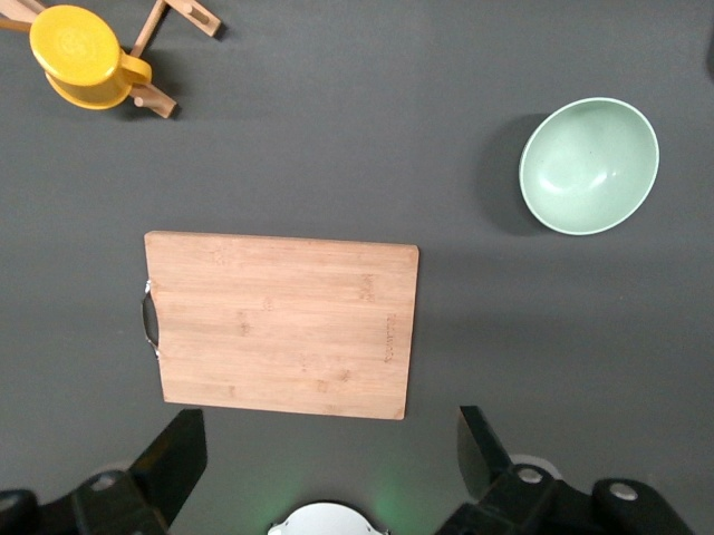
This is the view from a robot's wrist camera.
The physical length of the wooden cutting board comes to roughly 345 millimeters.
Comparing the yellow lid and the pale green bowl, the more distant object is the pale green bowl.
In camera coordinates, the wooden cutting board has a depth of 550 millimeters.
